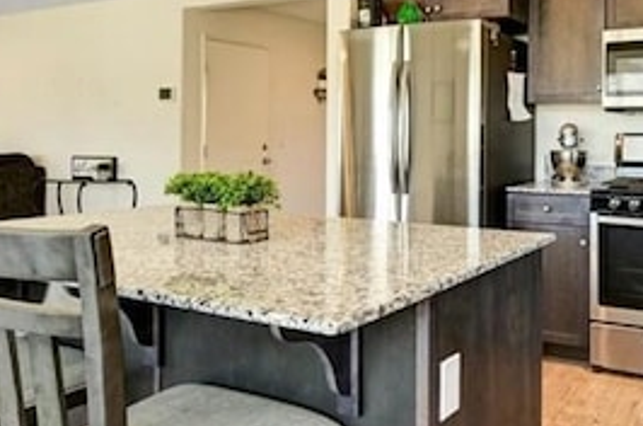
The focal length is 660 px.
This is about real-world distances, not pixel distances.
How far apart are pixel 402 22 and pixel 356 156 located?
0.82m

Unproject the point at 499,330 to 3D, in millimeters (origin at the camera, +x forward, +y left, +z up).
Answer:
(1566, -432, -278)

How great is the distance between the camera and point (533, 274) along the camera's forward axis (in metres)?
1.72

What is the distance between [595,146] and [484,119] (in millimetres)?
872

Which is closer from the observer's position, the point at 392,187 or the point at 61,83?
the point at 392,187

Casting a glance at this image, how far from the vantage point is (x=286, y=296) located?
3.93 ft

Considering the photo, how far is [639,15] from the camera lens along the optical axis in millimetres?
3205

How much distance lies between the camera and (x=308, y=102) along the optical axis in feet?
23.7

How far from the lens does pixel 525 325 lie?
1700 millimetres

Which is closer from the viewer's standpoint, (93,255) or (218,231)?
(93,255)

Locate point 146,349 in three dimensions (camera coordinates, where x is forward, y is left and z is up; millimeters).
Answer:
(1841, 410, -328)

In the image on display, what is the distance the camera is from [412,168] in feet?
11.9

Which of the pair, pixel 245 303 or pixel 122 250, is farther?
pixel 122 250

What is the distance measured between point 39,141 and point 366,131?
4600 mm

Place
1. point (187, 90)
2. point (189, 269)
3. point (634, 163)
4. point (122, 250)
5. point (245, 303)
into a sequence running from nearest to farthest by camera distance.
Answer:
point (245, 303) < point (189, 269) < point (122, 250) < point (634, 163) < point (187, 90)

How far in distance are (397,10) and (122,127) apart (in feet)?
11.5

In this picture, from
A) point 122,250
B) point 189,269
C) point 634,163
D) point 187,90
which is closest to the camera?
point 189,269

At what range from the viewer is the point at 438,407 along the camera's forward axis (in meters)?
1.32

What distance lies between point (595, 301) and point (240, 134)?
407 centimetres

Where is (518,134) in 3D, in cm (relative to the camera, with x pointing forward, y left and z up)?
(372, -117, 46)

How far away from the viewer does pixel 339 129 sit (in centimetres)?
395

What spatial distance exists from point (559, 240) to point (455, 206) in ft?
1.92

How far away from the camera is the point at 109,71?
6.55 metres
